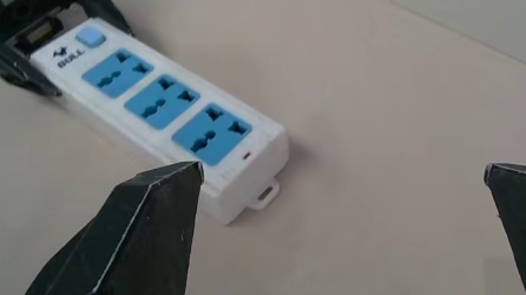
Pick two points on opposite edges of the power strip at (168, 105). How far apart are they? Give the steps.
Physical size ≈ 5.5 cm
Opposite edges: (137, 148), (192, 73)
Apparent size = √((192 - 137)² + (148 - 73)²) = 93 px
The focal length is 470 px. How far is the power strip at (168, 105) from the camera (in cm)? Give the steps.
Depth = focal length · physical size / apparent size = 470 · 5.5 / 93 = 27.8 cm
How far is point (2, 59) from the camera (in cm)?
28.6
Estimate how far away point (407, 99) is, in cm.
31.2
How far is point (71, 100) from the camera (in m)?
0.281
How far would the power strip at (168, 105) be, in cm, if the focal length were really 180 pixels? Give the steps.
Depth = focal length · physical size / apparent size = 180 · 5.5 / 93 = 10.6 cm
